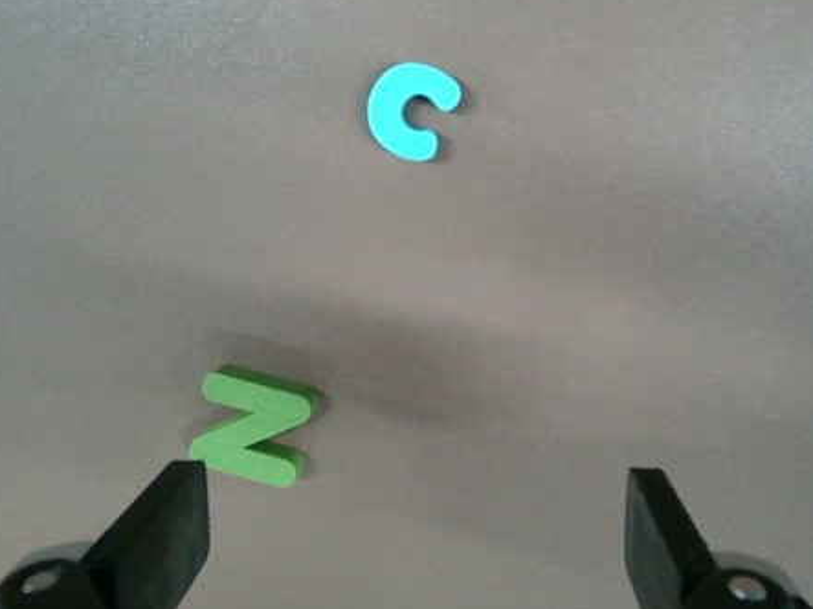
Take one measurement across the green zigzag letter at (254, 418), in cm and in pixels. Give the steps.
Actual size ≈ 3.1 cm
Edges: (240, 475), (265, 375)
Apparent size = √((265 − 240)² + (475 − 375)²) = 103 px
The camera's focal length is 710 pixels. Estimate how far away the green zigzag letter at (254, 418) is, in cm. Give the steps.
Distance from the camera = focal length × actual size / apparent size = 710 × 3.1 / 103 = 21.4 cm
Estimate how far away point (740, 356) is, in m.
0.201
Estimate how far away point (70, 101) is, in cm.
19.5
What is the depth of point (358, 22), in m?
0.188
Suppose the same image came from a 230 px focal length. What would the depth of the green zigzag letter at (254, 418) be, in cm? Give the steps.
Distance from the camera = focal length × actual size / apparent size = 230 × 3.1 / 103 = 6.9 cm
